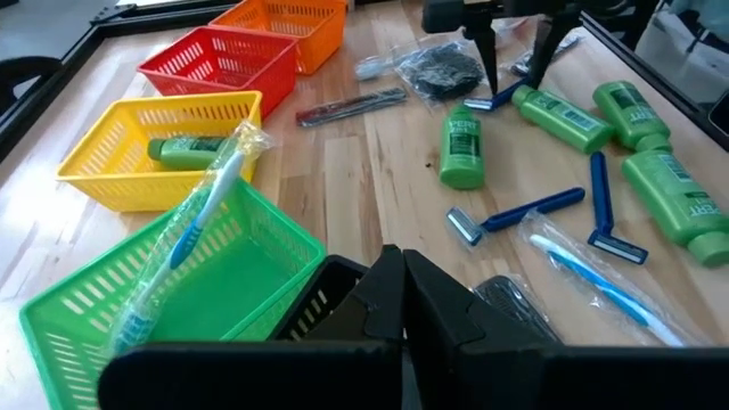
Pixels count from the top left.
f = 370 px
Quick one: the bottle near [187, 148] nearer the lens than the toothbrush near [198, 220]? (Y/N) N
What depth does the camera see point [187, 51] at? Round it. 46 centimeters
Depth of point [538, 279] from the viewer? Round it. 27 centimeters
